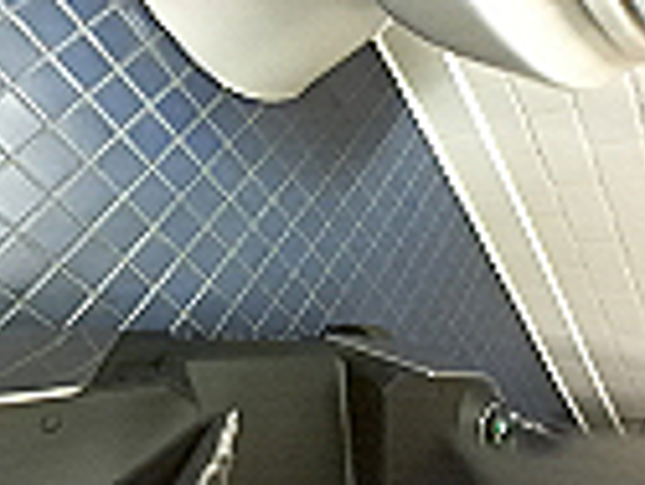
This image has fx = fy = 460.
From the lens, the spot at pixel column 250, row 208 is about 644 millimeters away.
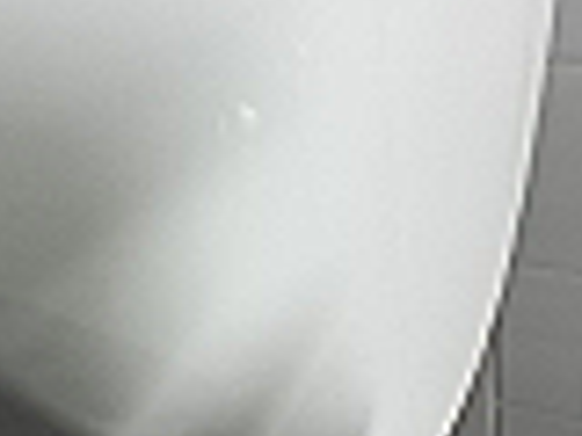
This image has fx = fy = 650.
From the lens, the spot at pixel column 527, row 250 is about 497 millimeters away.
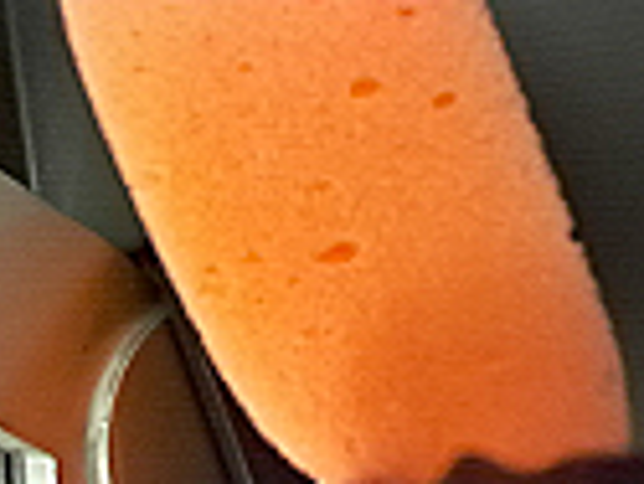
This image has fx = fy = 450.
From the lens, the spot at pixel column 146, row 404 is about 167 millimeters away.
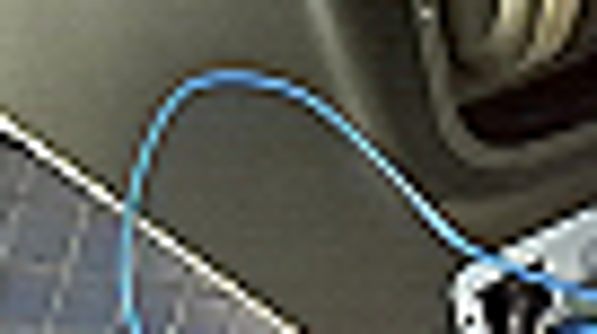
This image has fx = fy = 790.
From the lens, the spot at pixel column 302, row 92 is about 349 millimeters away.
